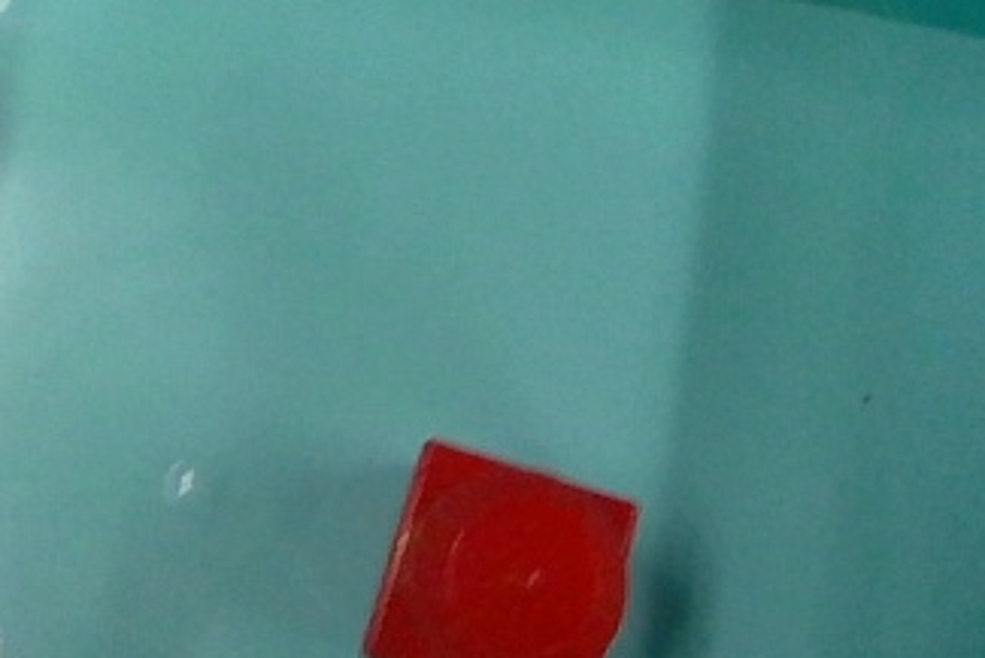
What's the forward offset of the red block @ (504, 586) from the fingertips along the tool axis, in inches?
1.2 inches more.
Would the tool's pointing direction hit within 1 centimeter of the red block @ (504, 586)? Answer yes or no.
no
